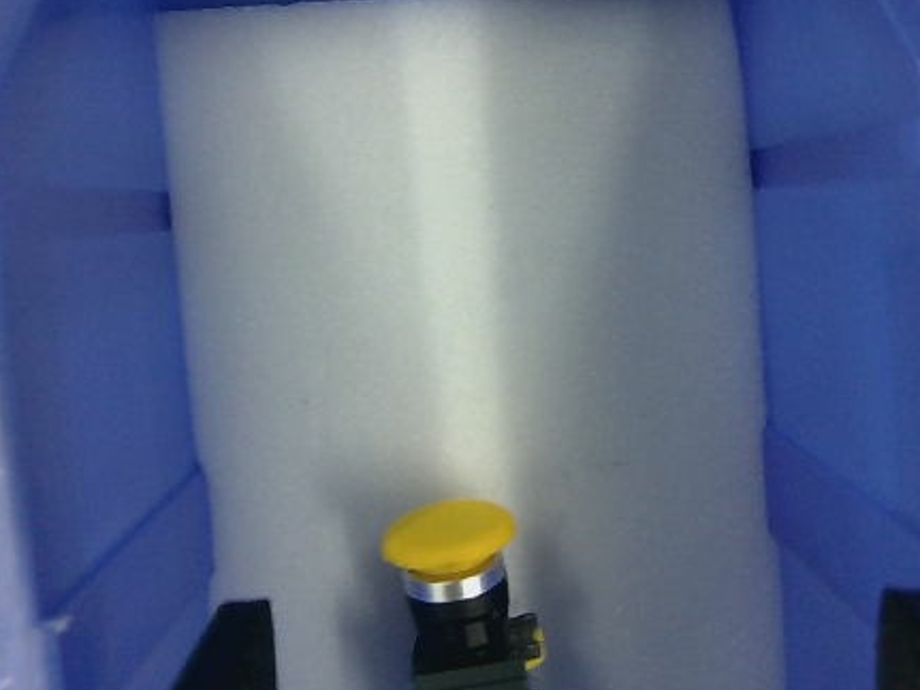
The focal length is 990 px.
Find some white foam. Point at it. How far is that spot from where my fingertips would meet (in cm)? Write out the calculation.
Where the fingertips would meet: pixel (570, 618), depth ≈ 16.0 cm
White foam: pixel (466, 238), depth ≈ 29.9 cm
Forward = object depth − fingertip depth = 29.9 − 16.0 = 13.9 cm
Right of the fingertips ≈ -2.1 cm
Down from the fingertips ≈ -6.4 cm
Distance = √(forward² + right² + down²) = √(13.9² + (-2.1)² + (-6.4)²) = 15.4 cm
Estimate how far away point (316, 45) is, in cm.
29.5
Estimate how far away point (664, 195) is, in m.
0.30
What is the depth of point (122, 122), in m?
0.26
